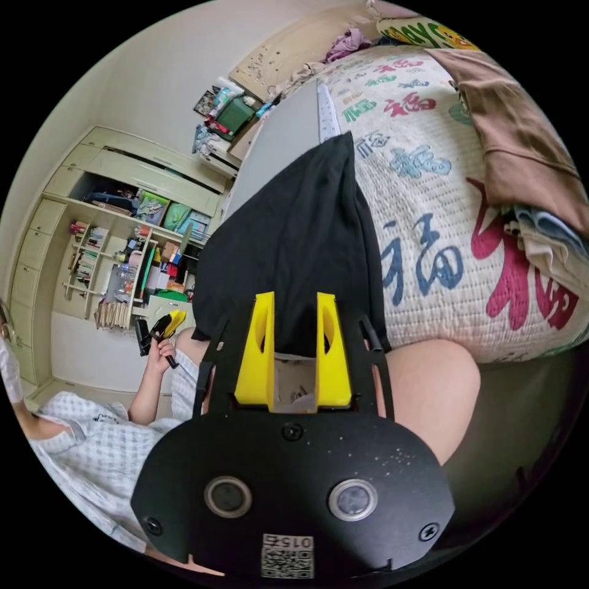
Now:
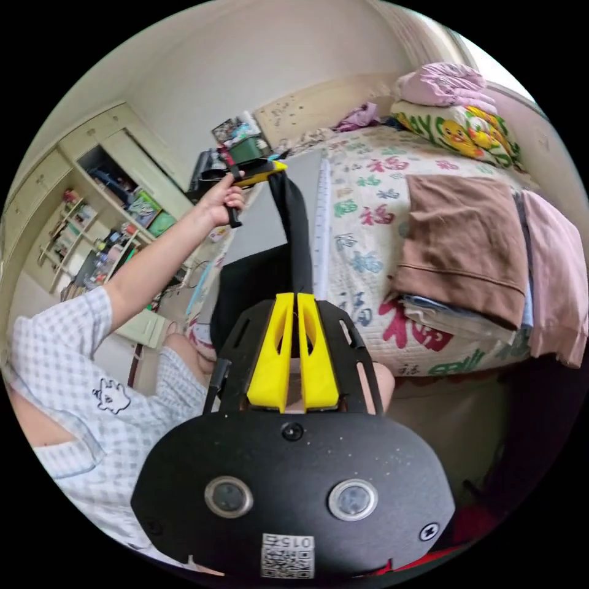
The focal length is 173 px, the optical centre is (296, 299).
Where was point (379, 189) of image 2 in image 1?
[399, 83]
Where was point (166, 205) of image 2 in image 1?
[173, 195]
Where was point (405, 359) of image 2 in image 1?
[515, 346]
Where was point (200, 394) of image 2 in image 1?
hidden
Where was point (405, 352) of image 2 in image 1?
[519, 336]
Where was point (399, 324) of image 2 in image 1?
[515, 277]
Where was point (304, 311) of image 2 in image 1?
moved
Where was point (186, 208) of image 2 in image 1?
[196, 191]
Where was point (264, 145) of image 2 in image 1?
[253, 101]
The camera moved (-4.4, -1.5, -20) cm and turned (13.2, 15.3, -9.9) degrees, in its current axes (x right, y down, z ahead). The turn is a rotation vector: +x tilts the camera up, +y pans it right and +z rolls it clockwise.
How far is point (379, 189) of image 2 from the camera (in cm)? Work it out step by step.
In image 1: (399, 83)
Lens distortion: too large to triangulate
Depth ~ 53.9 cm
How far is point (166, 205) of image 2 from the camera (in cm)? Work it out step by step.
In image 1: (173, 195)
Lens distortion: too large to triangulate
Depth ~ 173.9 cm
